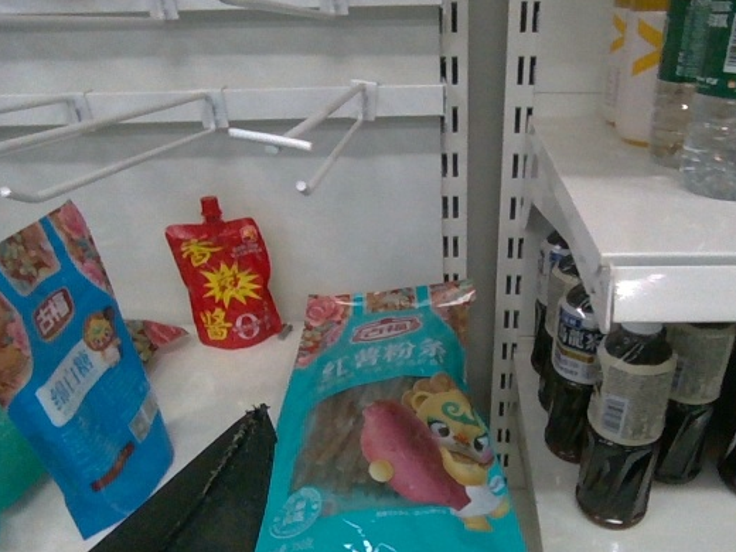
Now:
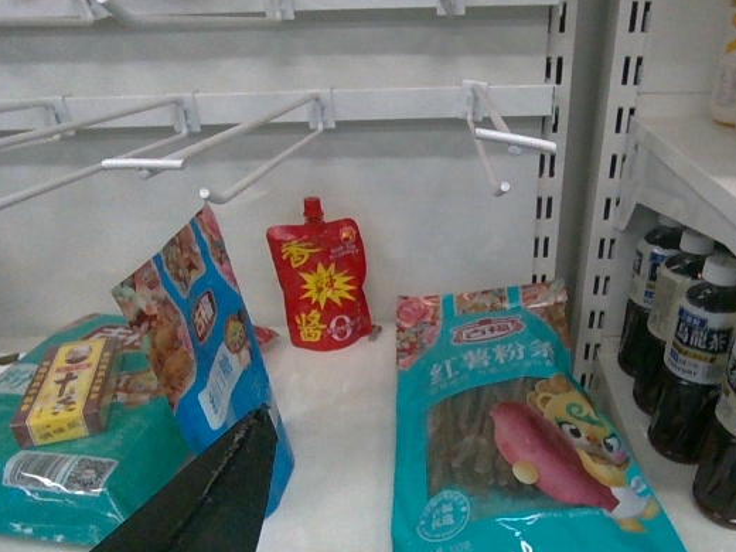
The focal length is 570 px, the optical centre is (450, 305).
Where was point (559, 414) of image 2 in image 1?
[433, 412]
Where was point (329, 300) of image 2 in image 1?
[233, 299]
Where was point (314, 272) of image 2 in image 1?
[217, 271]
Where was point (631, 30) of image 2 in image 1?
[523, 30]
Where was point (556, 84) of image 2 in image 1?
[452, 83]
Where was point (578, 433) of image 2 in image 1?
[446, 432]
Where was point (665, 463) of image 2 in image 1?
[557, 462]
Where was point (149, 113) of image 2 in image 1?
[42, 112]
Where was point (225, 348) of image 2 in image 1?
[84, 346]
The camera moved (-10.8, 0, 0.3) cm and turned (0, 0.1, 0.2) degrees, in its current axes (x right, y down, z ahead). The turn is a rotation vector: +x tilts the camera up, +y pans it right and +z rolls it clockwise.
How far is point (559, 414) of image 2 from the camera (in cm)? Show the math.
In image 1: (433, 412)
Lens distortion: small
With the camera's turn undone = (433, 412) rotated by (0, -0.1, -0.2) degrees = (432, 412)
Parallax in x = 432 − 559 = -127 px
Pixels from centre = 432 − 450 = -18 px
Depth = (focal length × move right − pixels from centre × move ahead) ÷ parallax = (570 × (-10.8) − (-18) × 0.3) ÷ (-127) = (-6156 − (-5.4)) ÷ (-127) = -6150.6 ÷ (-127) = 48.4 cm
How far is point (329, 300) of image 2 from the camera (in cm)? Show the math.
In image 1: (233, 299)
Lens distortion: small
With the camera's turn undone = (233, 299) rotated by (0, -0.1, -0.2) degrees = (232, 300)
Parallax in x = 232 − 329 = -97 px
Pixels from centre = 232 − 450 = -218 px
Depth = (focal length × move right − pixels from centre × move ahead) ÷ parallax = (570 × (-10.8) − (-218) × 0.3) ÷ (-97) = (-6156 − (-65.4)) ÷ (-97) = -6090.6 ÷ (-97) = 62.8 cm
